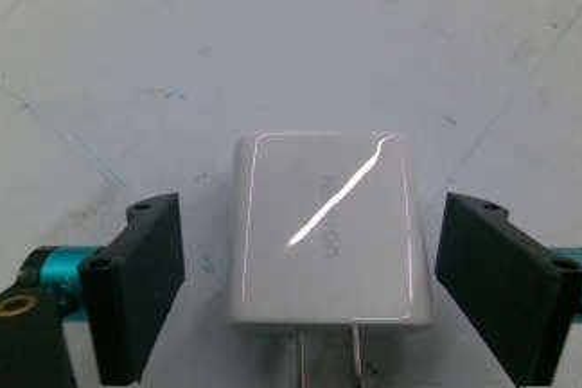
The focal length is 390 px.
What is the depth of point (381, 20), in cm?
15.0
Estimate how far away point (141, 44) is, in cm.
14.7
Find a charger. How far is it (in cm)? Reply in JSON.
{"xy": [327, 272], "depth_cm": 8.5}
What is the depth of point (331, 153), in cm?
9.7
